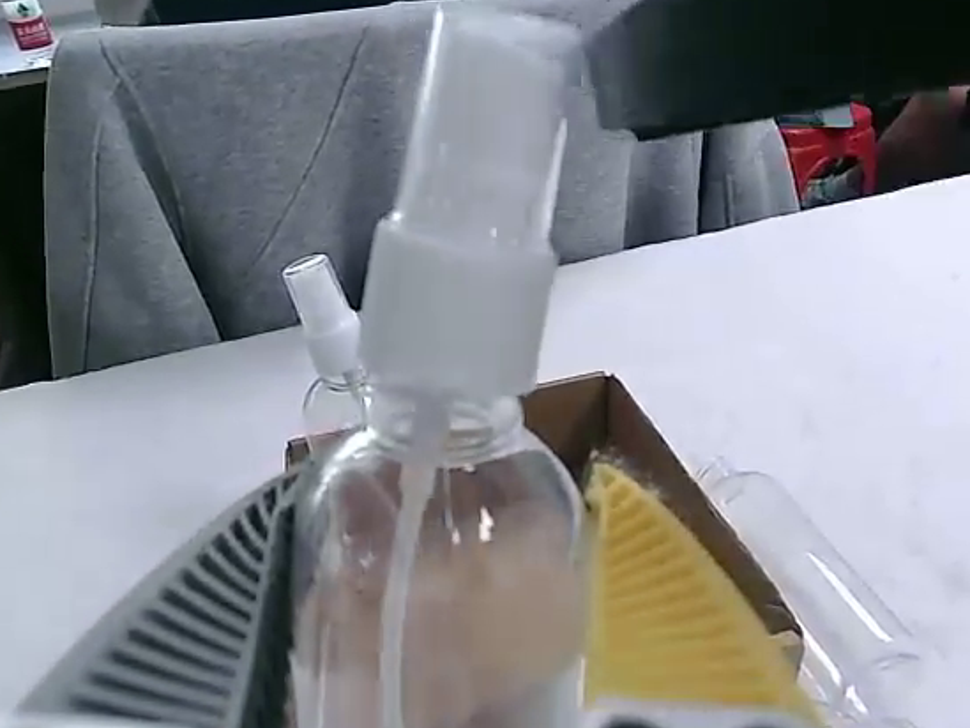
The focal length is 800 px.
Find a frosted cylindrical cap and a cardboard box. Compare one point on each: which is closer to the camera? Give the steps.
Frosted cylindrical cap: pixel (331, 326), depth ≈ 31.8 cm
Cardboard box: pixel (591, 419), depth ≈ 40.3 cm
Comparison: 31.8 < 40.3
Answer: frosted cylindrical cap
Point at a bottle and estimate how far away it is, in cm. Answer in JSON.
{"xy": [440, 585], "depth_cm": 12.4}
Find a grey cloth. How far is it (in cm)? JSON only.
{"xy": [218, 152], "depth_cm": 55.4}
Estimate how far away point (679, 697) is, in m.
0.10
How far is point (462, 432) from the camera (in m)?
0.13
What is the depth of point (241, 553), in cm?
12.3
